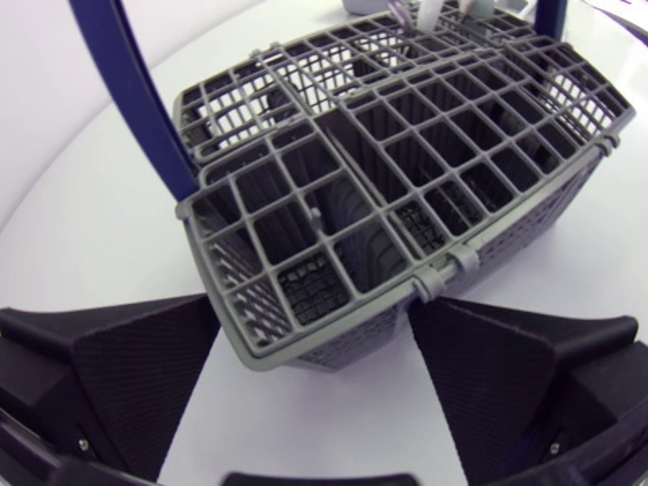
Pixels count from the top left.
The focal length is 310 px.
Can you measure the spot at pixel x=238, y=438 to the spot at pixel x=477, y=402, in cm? 16.5 cm.
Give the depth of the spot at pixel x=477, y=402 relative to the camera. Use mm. 62 mm.
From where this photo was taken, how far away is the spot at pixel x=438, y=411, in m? 0.156 m.
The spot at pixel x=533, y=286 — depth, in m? 0.176 m.
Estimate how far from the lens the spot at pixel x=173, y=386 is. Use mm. 70 mm.
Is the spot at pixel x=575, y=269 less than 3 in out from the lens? No.
